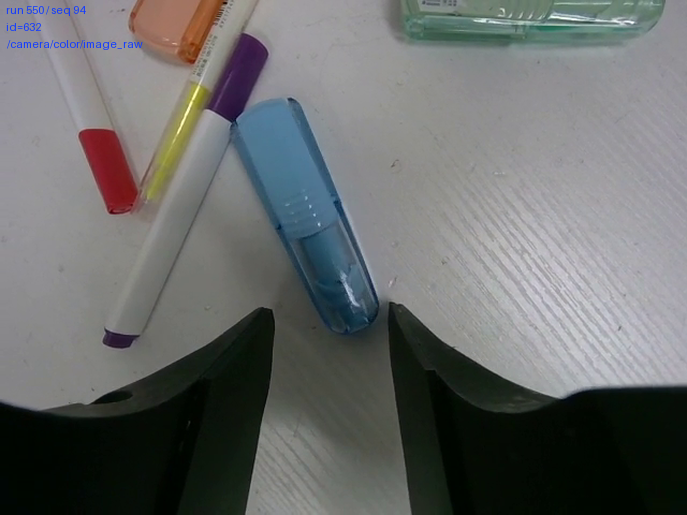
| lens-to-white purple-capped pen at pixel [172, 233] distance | 155 mm |
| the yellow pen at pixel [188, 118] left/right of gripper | left |
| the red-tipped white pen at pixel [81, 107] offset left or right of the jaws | left 92 mm |
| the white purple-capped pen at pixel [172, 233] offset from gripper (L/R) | left 58 mm |
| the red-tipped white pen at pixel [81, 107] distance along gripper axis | 62 mm |
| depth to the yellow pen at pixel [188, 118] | 153 mm |
